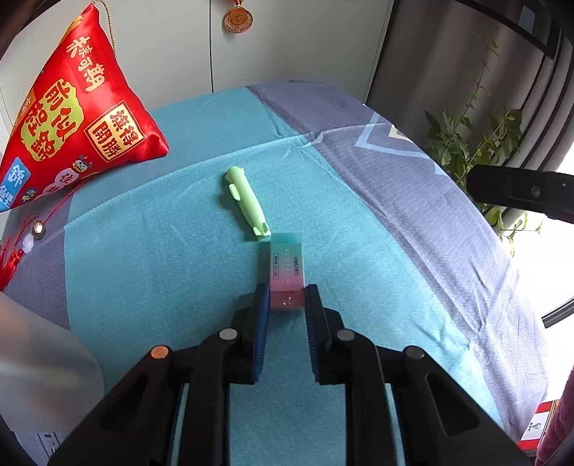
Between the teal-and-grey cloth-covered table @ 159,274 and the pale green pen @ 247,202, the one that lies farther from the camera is the pale green pen.
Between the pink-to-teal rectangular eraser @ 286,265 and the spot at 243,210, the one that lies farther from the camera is the spot at 243,210.
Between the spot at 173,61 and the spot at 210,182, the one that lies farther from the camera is the spot at 173,61.
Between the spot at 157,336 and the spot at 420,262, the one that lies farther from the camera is the spot at 420,262.
